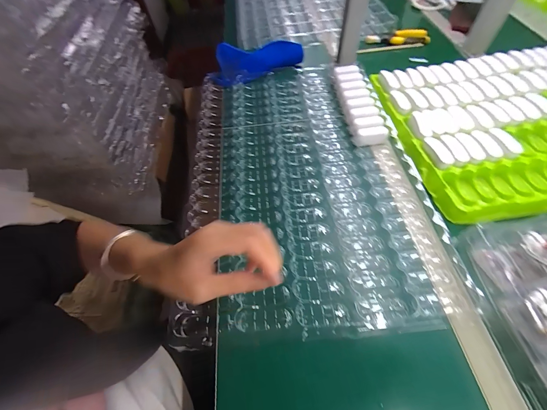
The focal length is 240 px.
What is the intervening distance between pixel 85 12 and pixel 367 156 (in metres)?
0.838

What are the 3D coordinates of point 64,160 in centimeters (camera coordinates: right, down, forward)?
(-58.3, -12.4, 68.3)

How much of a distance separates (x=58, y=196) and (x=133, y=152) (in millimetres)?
270

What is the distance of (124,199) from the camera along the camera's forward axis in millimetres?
856

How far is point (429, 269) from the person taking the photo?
343 mm

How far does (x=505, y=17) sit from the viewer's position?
22.22 inches

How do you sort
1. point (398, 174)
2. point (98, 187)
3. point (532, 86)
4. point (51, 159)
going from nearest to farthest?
point (398, 174)
point (532, 86)
point (51, 159)
point (98, 187)

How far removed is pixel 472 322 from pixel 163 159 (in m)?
1.048

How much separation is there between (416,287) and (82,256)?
440 millimetres

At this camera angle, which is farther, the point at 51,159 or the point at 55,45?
the point at 51,159

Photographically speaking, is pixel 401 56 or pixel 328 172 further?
pixel 401 56

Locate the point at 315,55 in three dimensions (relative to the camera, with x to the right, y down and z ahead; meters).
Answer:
(0.124, -0.437, 0.714)

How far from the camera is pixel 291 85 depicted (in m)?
0.592

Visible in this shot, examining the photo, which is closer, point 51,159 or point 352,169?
point 352,169

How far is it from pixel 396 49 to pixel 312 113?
0.383 metres

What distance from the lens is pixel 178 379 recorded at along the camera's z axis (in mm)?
383

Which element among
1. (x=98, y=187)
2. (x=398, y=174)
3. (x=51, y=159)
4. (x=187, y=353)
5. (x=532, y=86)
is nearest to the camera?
(x=187, y=353)

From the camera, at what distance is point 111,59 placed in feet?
2.332

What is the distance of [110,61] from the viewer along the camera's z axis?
0.710m

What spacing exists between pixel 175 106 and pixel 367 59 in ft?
3.516

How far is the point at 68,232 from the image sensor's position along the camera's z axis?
313 millimetres

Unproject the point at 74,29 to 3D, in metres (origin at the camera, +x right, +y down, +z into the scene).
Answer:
(-0.510, -0.449, 0.626)

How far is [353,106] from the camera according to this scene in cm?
51.3
